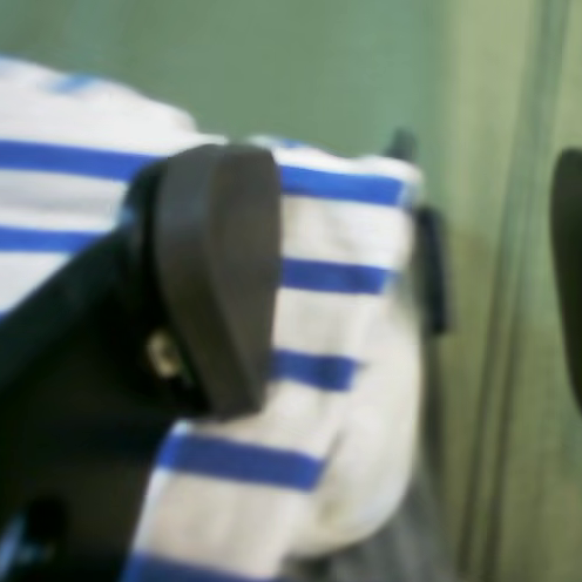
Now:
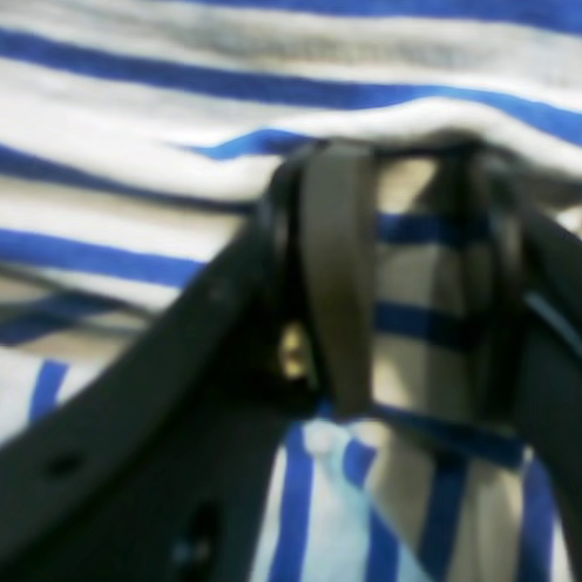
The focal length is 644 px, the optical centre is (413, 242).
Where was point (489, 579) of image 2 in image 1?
out of view
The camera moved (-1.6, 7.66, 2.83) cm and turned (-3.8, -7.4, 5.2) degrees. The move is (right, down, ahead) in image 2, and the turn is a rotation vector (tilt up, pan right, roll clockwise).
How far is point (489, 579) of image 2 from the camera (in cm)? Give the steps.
Match in image 1: out of view, so can't triangulate
Depth ≈ 10.6 cm
